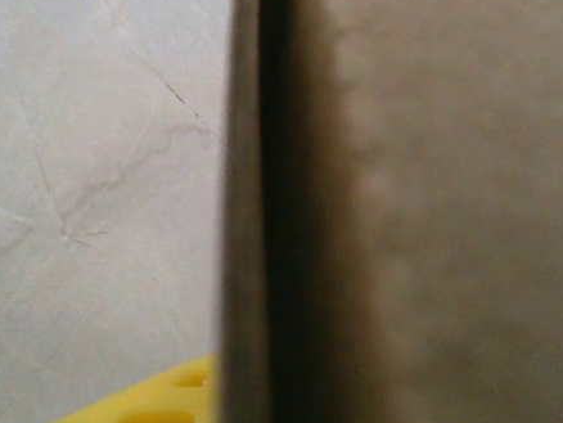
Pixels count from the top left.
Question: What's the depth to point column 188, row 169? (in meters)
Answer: 0.181 m or so.

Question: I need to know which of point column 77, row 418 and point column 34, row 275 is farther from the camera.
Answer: Point column 34, row 275.

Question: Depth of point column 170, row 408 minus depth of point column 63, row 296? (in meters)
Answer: My estimate is -0.069 m.

